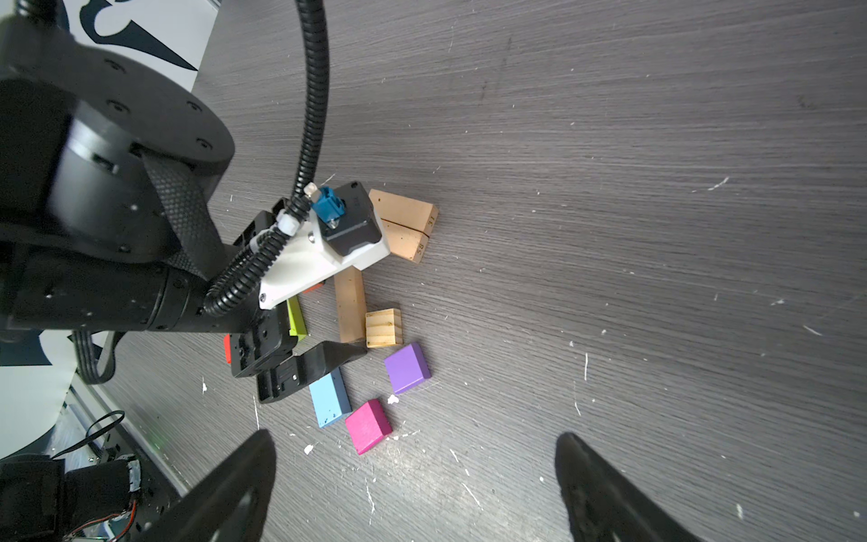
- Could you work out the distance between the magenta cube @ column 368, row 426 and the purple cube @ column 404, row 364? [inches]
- About 2 in
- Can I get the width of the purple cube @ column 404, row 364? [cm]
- About 3 cm
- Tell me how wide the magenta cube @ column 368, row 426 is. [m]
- About 0.03 m
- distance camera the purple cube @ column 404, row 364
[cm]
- About 25 cm
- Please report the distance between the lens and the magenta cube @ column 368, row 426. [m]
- About 0.25 m
